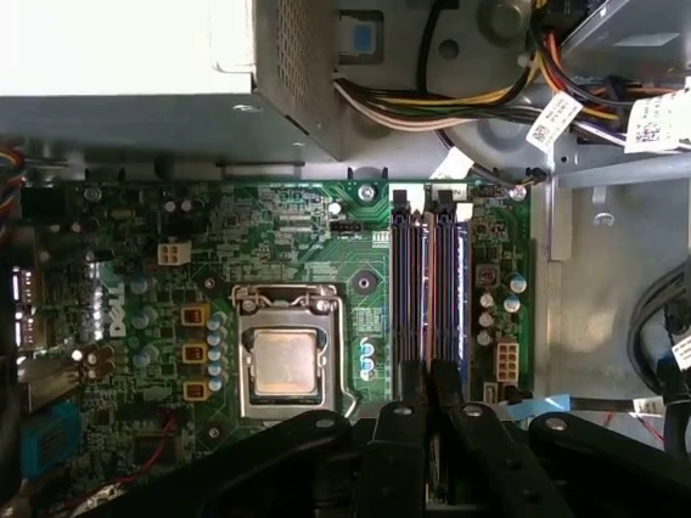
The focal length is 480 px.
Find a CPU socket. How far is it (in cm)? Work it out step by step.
Pixel: (290, 324)
Opposite edges: (240, 354), (342, 346)
Apparent size = √((342 − 240)² + (354 − 346)²) = 102 px
Physical size ≈ 4.9 cm
Depth = focal length × physical size ÷ apparent size = 480 × 4.9 ÷ 102 = 23.1 cm
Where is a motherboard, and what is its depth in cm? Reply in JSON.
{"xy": [192, 314], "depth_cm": 22.8}
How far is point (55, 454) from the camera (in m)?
0.222
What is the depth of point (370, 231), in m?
0.231
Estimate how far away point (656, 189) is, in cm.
24.7
